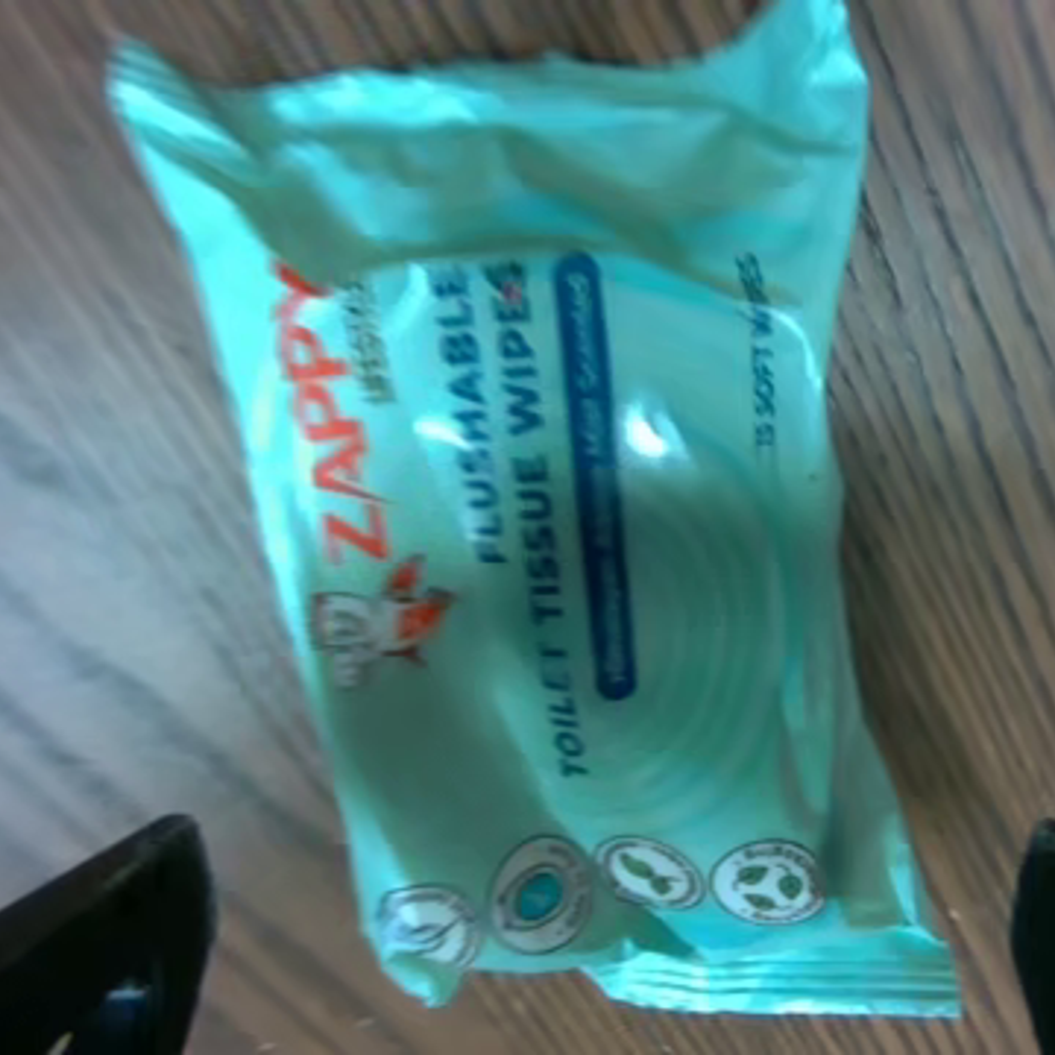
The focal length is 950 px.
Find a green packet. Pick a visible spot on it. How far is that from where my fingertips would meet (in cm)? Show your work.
Where the fingertips would meet: pixel (605, 872), depth ≈ 9.5 cm
Green packet: pixel (514, 250), depth ≈ 9.6 cm
Forward = object depth − fingertip depth = 9.6 − 9.5 = 0.1 cm
Right of the fingertips ≈ -0.9 cm
Down from the fingertips ≈ -6.2 cm
Straight-line distance = √(forward² + right² + down²) = √(0.1² + (-0.9)² + (-6.2)²) = 6.3 cm
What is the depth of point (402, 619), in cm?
10.8
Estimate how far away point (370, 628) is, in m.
0.108
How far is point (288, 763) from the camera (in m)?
0.148
